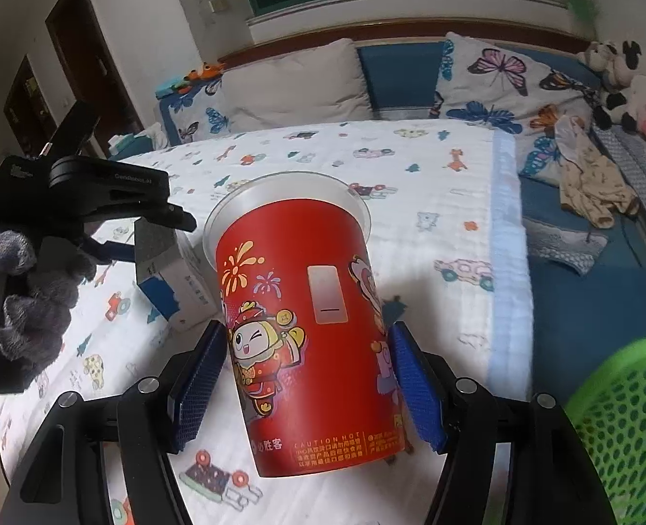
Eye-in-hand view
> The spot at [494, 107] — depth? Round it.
Approximately 0.75 meters.
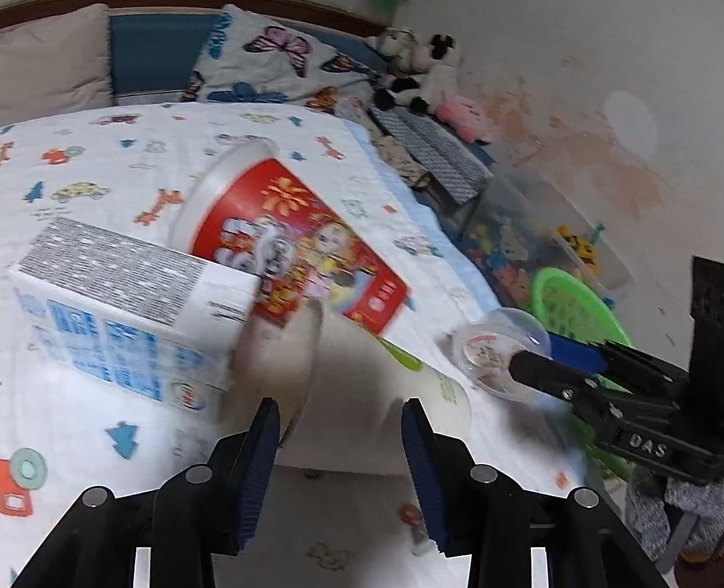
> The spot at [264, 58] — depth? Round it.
Approximately 0.86 meters.
